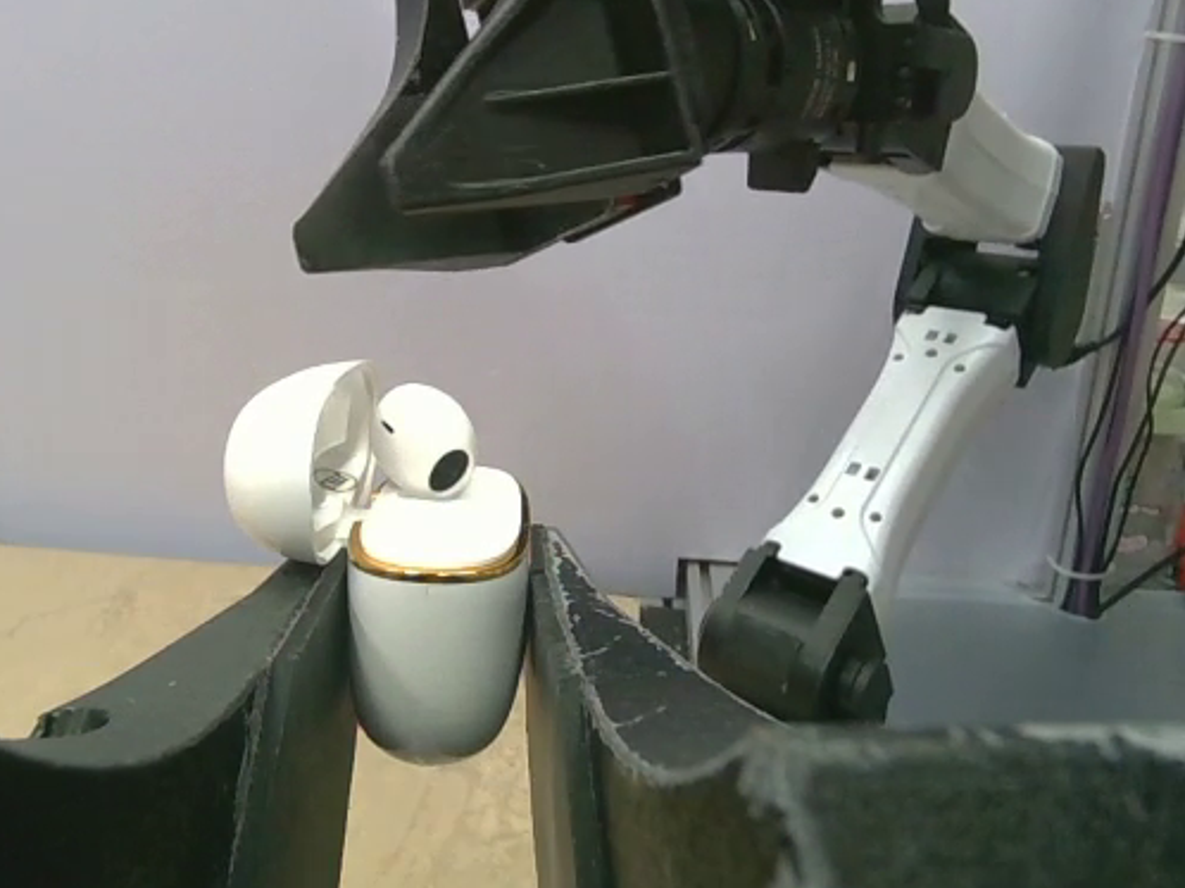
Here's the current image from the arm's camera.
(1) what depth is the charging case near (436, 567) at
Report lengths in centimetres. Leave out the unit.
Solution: 10.6
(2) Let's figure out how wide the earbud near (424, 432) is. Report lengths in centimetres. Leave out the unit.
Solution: 1.3
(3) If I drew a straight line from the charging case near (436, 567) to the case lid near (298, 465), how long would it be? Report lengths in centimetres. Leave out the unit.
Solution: 2.0
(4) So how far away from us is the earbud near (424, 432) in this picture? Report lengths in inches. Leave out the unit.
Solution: 4.8
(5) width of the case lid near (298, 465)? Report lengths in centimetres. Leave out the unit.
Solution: 1.9
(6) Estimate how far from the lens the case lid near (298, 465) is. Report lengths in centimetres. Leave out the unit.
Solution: 10.6
